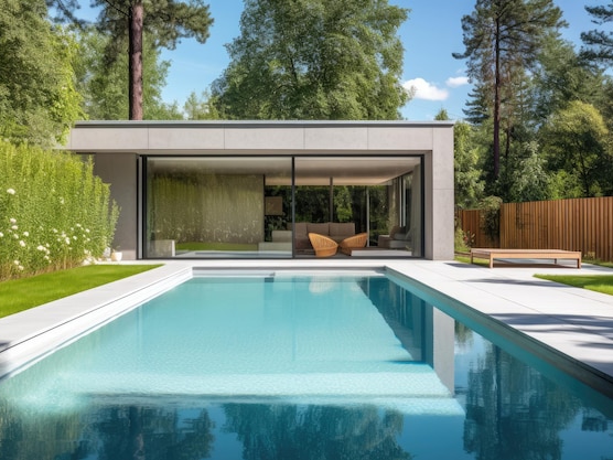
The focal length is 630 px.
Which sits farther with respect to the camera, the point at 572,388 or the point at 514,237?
the point at 514,237

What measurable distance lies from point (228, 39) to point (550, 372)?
27.2 m

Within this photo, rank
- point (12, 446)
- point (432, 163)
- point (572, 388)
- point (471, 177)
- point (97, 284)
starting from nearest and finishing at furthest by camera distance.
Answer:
point (12, 446)
point (572, 388)
point (97, 284)
point (432, 163)
point (471, 177)

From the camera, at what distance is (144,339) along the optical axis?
584cm

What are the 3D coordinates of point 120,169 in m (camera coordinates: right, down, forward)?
(-4.44, -1.45, 14.93)

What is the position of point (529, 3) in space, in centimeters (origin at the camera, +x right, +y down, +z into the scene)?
(1009, -1022, 2840)

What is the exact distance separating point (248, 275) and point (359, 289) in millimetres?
3411

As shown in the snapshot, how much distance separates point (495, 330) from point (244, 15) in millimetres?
24943

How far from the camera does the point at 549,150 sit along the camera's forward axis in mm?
32926

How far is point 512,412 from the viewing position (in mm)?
3644

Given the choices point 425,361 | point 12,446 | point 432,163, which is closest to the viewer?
point 12,446

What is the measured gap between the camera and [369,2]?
87.8ft

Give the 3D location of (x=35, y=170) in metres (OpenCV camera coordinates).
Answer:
(-4.42, -0.97, 10.18)

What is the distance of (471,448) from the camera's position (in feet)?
10.1

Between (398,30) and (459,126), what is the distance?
234 inches

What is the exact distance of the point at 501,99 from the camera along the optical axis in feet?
101

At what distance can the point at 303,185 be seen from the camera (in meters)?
16.0

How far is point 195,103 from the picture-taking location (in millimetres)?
43902

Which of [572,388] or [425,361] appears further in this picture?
[425,361]

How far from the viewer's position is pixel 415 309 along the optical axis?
7696 mm

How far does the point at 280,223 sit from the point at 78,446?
12.5 metres

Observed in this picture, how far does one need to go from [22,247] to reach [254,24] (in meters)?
20.5

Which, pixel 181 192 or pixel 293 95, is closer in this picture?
pixel 181 192
